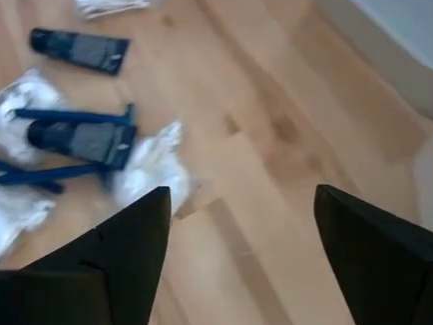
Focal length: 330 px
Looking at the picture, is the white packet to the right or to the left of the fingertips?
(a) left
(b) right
a
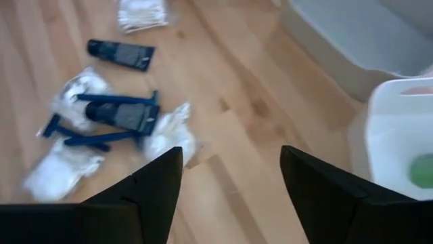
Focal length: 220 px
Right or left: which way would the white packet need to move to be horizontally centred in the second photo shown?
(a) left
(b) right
b
